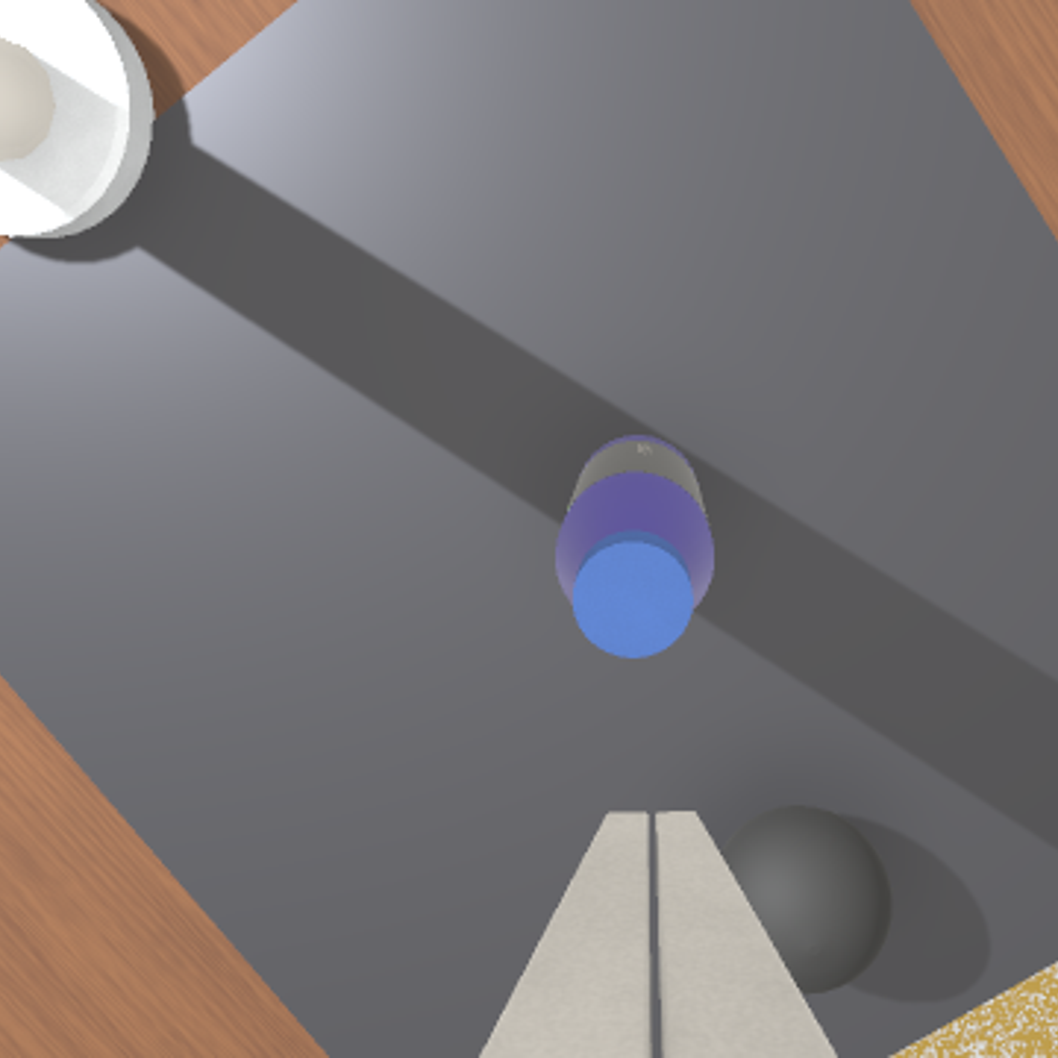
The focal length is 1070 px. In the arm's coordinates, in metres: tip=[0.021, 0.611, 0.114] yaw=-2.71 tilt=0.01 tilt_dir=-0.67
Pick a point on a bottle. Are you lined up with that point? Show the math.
Bottle: at (636, 565)
Where the gripper would land: (649, 589)
Offset right in the picture ≈ -0.004 m
Offset up in the picture ≈ 0.006 m
Picture right, in the arm's axes = (cos(yaw), sin(yaw)) = (cos(-2.71), sin(-2.71)) = (-0.908, -0.418)
Picture up, in the arm's axes = (-sin(yaw), cos(yaw)) = (0.418, -0.908)
Move = offset right × picture right + offset up × picture up = -0.004 × (-0.908, -0.418) + 0.006 × (0.418, -0.908) = (0.006, -0.004) m
New position = tip + move = (0.021, 0.611) + (0.006, -0.004) = (0.027, 0.607) m
Distance to move = √(0.006² + (-0.004)²) = 0.007 m
Lined up (within 0.02 m)? 0.007 < 0.02, so yes
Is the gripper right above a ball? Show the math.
Ball: at (812, 891)
Where the gripper would land: (649, 589)
Offset right in the picture ≈ 0.053 m
Offset up in the picture ≈ -0.133 m
Picture right, in the arm's axes = (cos(yaw), sin(yaw)) = (cos(-2.71), sin(-2.71)) = (-0.908, -0.418)
Picture up, in the arm's axes = (-sin(yaw), cos(yaw)) = (0.418, -0.908)
Move = offset right × picture right + offset up × picture up = 0.053 × (-0.908, -0.418) + (-0.133) × (0.418, -0.908) = (-0.104, 0.099) m
New position = tip + move = (0.021, 0.611) + (-0.104, 0.099) = (-0.083, 0.710) m
Distance to move = √((-0.104)² + 0.099²) = 0.144 m
Lined up (within 0.02 m)? 0.144 ≥ 0.02, so no
